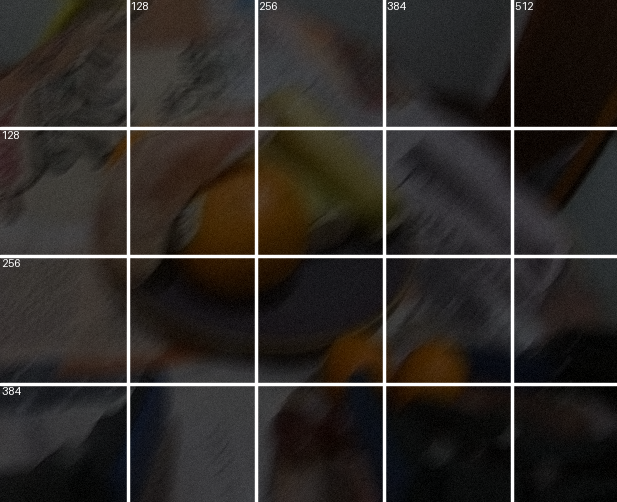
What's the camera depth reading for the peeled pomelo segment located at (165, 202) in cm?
16.0cm
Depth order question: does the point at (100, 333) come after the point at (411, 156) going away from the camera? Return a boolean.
false
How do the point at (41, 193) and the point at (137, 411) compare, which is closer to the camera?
the point at (137, 411)
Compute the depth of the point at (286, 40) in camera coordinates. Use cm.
52.2cm
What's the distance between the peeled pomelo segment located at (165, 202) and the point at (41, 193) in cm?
11.2cm
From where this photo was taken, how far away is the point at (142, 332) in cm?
16.7cm
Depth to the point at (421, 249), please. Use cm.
24.7cm
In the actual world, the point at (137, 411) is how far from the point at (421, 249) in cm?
20.6cm
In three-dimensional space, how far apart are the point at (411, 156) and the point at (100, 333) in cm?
29.1cm
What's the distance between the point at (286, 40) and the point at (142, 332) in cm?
50.8cm
